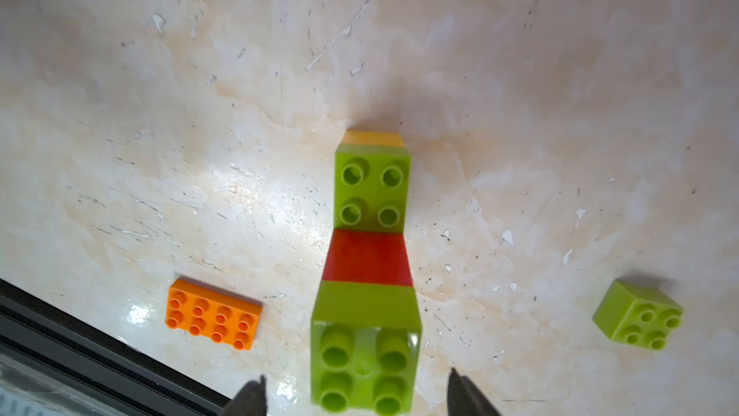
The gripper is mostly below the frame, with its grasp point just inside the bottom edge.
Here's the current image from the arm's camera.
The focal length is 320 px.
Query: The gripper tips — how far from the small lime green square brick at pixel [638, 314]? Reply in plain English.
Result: The straight-line distance between the gripper tips and the small lime green square brick at pixel [638, 314] is 19.6 cm.
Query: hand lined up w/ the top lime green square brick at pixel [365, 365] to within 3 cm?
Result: yes
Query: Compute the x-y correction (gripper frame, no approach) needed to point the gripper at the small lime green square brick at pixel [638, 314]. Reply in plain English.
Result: The alignment correction needed for the small lime green square brick at pixel [638, 314] in the tool frame is 17.0 cm to the right and 4.7 cm down.
